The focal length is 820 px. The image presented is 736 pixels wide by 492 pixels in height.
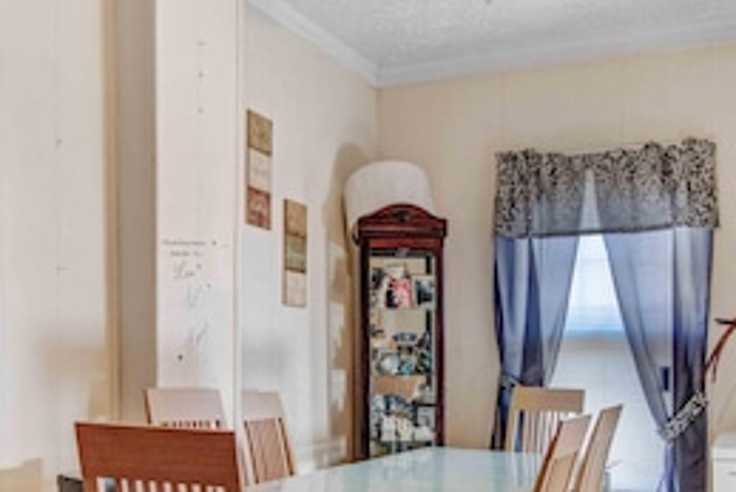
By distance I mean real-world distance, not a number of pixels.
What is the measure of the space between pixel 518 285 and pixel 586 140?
81cm

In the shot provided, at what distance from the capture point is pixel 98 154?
3.01 m

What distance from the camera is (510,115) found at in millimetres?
4484

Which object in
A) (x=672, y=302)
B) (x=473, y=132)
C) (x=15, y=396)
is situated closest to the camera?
(x=15, y=396)

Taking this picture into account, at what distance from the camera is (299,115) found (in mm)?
4226

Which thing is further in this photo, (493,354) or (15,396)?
(493,354)

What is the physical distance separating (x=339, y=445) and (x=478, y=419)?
0.76 m

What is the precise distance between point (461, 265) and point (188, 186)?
71.2 inches

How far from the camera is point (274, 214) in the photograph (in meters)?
3.97

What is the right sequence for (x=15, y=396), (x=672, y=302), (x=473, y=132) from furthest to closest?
(x=473, y=132)
(x=672, y=302)
(x=15, y=396)

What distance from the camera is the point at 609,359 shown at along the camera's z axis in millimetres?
4052

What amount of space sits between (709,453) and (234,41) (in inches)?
109

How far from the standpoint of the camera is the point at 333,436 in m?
4.27

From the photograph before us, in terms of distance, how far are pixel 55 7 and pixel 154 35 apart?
0.32 meters

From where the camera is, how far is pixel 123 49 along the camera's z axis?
122 inches

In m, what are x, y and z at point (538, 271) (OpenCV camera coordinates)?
(0.88, 0.15, 4.20)

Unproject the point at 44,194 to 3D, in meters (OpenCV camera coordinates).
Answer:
(-1.03, -0.14, 2.79)

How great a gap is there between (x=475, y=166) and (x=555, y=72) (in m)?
0.62

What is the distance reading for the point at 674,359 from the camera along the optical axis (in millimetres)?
3789

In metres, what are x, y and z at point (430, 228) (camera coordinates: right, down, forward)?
(0.33, -0.06, 4.25)

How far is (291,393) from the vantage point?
3968 millimetres

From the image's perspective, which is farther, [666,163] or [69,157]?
[666,163]

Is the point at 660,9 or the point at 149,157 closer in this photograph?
the point at 149,157
